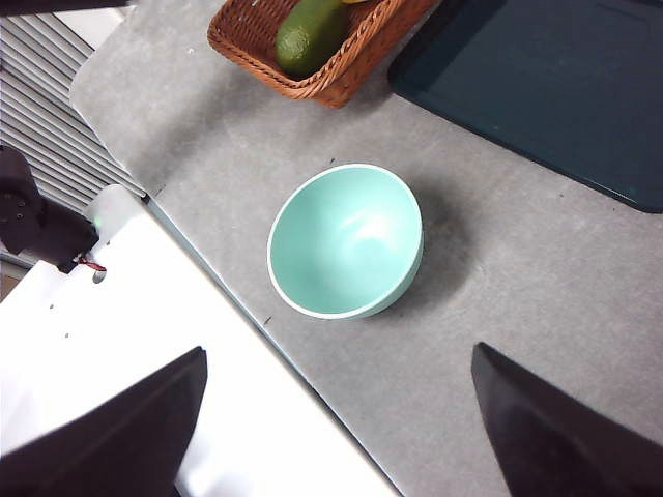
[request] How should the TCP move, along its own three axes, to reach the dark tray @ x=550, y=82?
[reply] Estimate: 0.165 m right, 0.060 m up and 0.285 m forward.
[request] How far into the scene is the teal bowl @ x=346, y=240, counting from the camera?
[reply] Looks like 0.390 m.
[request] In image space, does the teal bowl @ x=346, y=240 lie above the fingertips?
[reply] Yes.
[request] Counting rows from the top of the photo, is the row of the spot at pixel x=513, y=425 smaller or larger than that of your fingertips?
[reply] The row number is larger for the spot at pixel x=513, y=425.
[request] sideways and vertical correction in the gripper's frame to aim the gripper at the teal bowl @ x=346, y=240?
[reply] The alignment correction needed for the teal bowl @ x=346, y=240 in the gripper's own frame is 0.005 m right and 0.064 m down.
